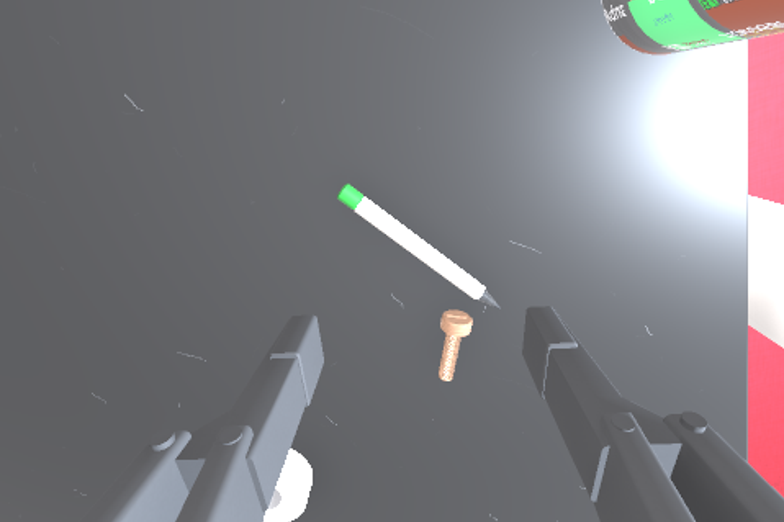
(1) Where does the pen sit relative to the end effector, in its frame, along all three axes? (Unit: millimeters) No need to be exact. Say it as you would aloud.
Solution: three millimetres to the left, three millimetres up, eighty-four millimetres forward
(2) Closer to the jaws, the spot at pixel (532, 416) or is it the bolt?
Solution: the bolt
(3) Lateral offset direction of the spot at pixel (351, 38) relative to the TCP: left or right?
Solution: left
